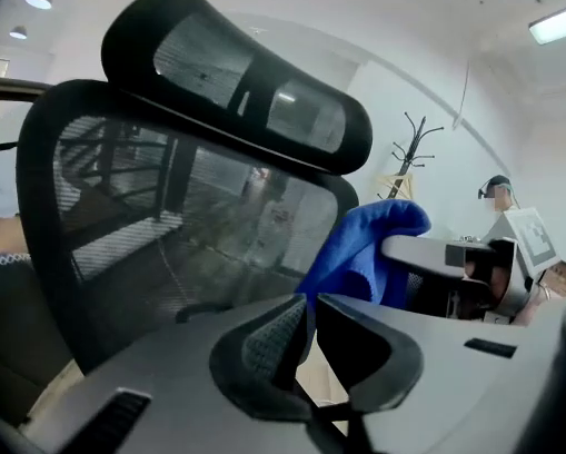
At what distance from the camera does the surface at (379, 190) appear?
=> 1.204 meters.
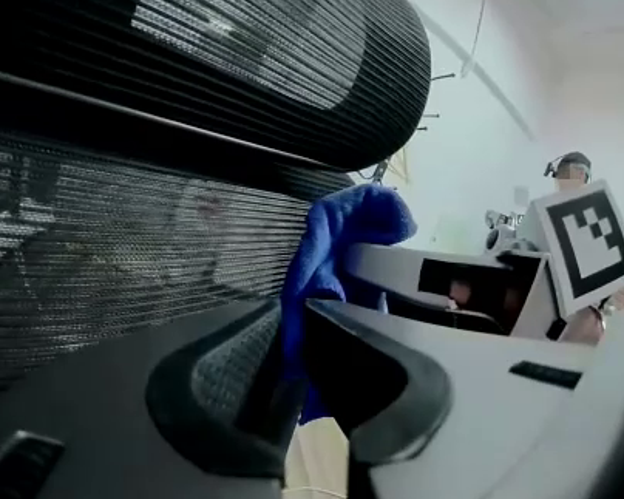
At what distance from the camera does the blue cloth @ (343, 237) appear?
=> 0.163 meters.
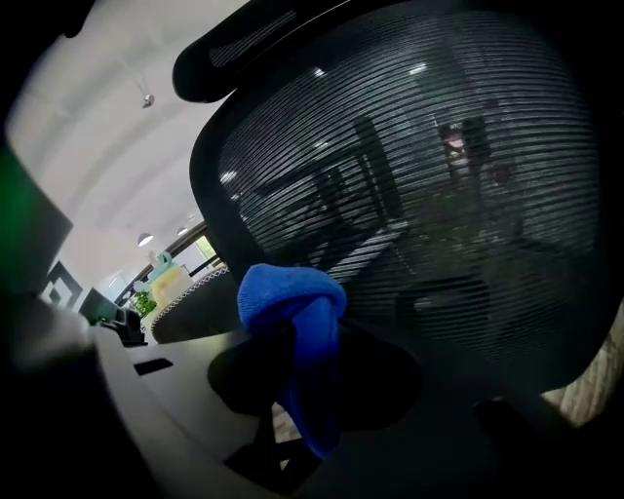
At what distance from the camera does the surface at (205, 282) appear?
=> 0.234 meters.
